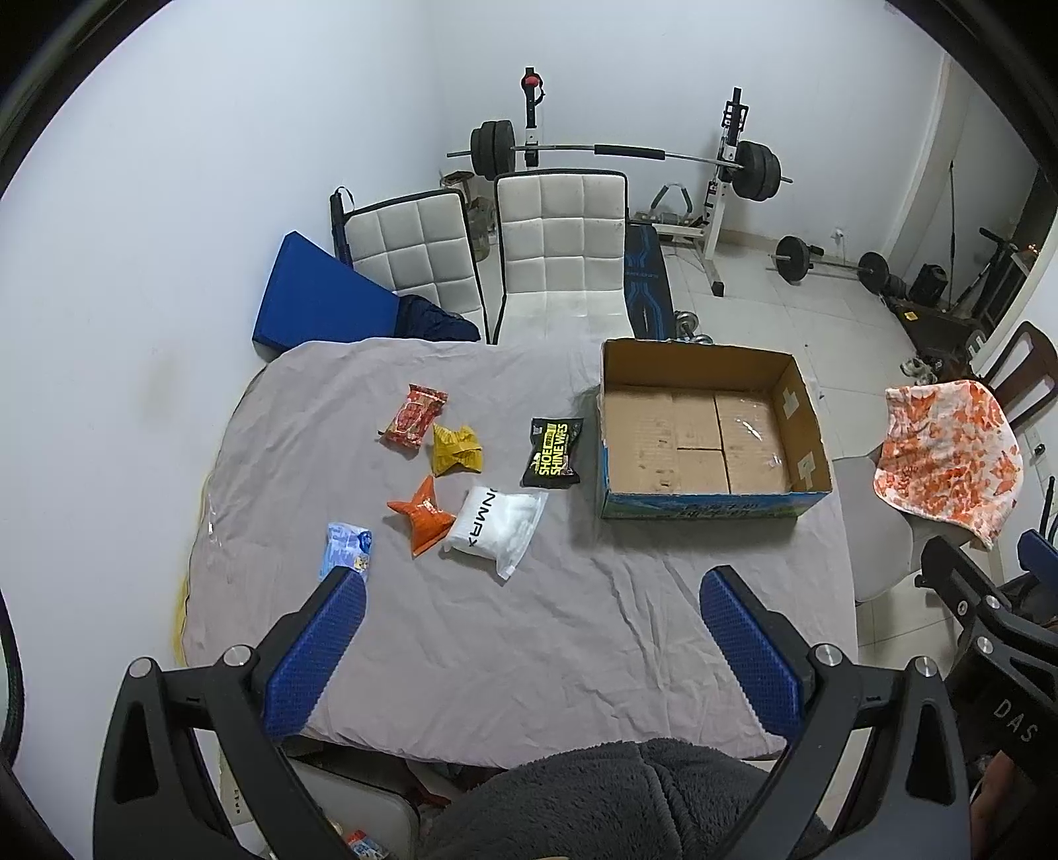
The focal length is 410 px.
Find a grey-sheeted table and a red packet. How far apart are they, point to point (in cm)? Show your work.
Grey-sheeted table: at (529, 636), depth ≈ 49.8 cm
Red packet: at (415, 419), depth ≈ 65.8 cm
Difference in the image plane ≈ 35.4 cm
Depth difference = 65.8 − 49.8 = 16.0 cm
Straight-line distance = √(difference in the image plane² + depth difference²) = √(35.4² + 16.0²) = 38.8 cm
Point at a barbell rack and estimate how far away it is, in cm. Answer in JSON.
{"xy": [629, 153], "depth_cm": 149.2}
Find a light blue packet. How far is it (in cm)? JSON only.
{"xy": [346, 551], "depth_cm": 54.1}
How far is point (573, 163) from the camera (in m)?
1.777
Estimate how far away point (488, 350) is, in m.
0.749
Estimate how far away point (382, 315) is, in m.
1.080
